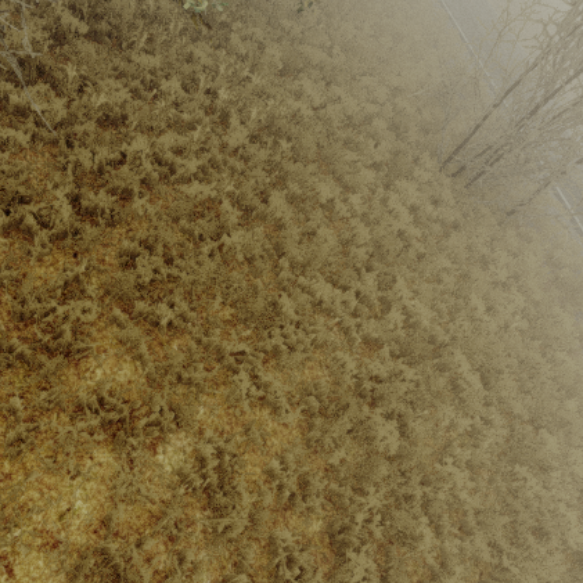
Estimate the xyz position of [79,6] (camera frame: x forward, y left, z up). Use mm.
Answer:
(7253, 3775, 5084)

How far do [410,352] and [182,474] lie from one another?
14.3 feet

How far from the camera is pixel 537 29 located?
3203cm

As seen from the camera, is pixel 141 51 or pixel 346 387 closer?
pixel 346 387

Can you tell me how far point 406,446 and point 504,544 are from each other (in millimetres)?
1864

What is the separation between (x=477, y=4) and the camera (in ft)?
84.1

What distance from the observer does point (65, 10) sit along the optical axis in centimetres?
695

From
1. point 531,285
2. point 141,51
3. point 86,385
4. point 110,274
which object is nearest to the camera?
point 86,385

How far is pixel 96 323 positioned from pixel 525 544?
6962 millimetres

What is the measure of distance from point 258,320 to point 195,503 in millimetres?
2323

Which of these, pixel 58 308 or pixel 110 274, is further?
pixel 110 274

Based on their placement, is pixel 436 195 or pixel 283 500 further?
pixel 436 195

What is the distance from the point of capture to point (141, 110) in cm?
709

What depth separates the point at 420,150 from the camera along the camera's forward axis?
39.6 feet

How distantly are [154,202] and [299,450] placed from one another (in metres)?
4.24

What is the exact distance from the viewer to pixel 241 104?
8.63 meters

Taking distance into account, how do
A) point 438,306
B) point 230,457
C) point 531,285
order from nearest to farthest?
point 230,457
point 438,306
point 531,285

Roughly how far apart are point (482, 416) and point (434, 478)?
5.84ft

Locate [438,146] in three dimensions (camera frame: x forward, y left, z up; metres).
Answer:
(11.65, -3.91, 3.93)

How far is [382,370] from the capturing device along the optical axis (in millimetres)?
7070

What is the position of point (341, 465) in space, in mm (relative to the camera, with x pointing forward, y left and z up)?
(6372, -667, -2338)

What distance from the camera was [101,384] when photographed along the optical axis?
5.29m

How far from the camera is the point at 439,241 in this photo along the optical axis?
1071 cm
